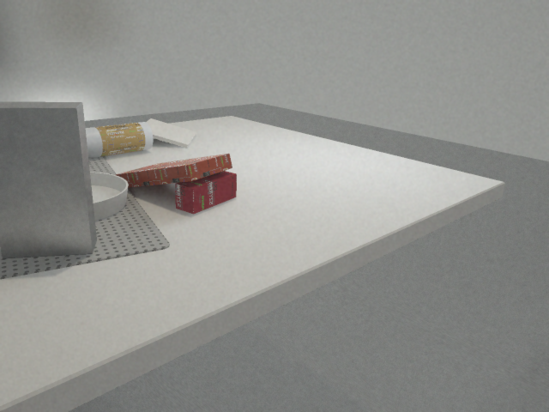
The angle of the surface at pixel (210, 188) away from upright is 1°.
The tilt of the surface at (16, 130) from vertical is 0°.
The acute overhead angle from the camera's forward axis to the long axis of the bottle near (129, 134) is 47°.
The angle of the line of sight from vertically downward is 69°.
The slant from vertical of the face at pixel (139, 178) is 0°.
